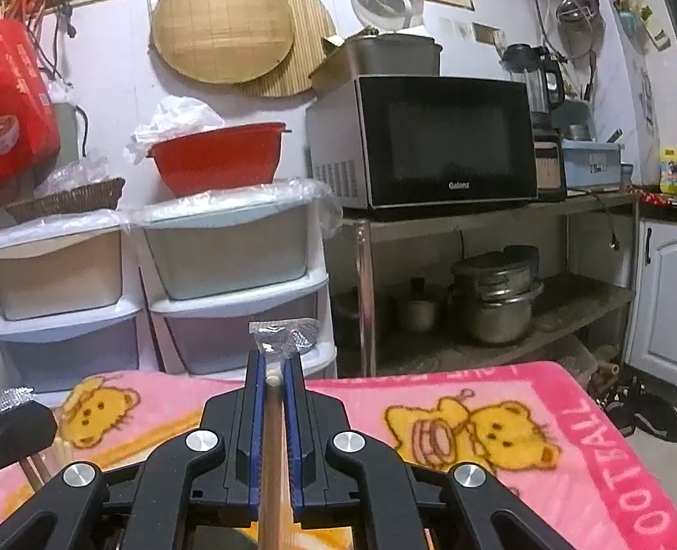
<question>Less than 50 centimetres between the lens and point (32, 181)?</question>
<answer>no</answer>
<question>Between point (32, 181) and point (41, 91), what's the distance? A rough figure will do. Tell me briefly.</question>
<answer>Around 22 centimetres, point to point.</answer>
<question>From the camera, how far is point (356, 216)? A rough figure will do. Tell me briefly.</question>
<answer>About 83 centimetres.</answer>
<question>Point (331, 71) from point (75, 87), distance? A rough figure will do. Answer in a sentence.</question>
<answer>My estimate is 66 centimetres.</answer>
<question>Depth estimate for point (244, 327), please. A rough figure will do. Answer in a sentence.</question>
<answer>The depth is 71 centimetres.</answer>
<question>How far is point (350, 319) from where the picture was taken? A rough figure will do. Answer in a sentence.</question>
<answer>It's 99 centimetres away.</answer>
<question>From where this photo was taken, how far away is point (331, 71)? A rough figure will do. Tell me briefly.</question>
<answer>81 centimetres or so.</answer>
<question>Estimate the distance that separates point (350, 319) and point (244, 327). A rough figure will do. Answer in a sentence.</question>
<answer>I get 34 centimetres.</answer>
